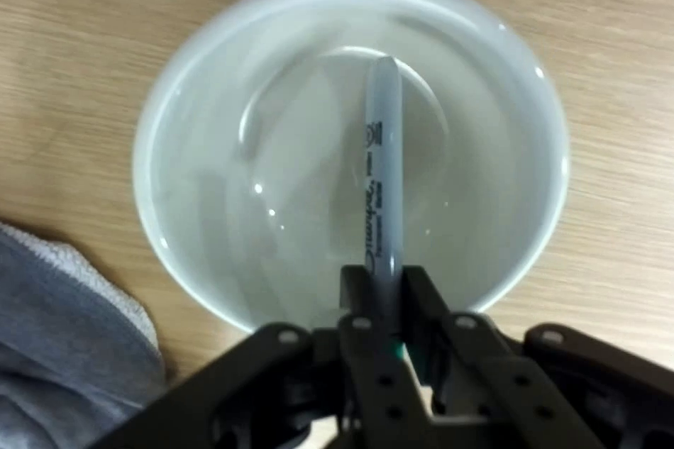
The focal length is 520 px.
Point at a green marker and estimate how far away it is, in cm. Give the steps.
Position in the image: (384, 172)
Opposite edges: (365, 191), (402, 191)
Size in pixels = 402 - 365 = 37 px
Real size ≈ 1.2 cm
Depth = focal length * real size / size in pixels = 520 * 1.2 / 37 = 16.9 cm
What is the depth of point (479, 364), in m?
0.10
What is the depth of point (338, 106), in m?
0.20
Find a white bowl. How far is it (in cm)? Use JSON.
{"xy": [489, 172], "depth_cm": 17.5}
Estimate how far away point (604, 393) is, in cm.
10.7
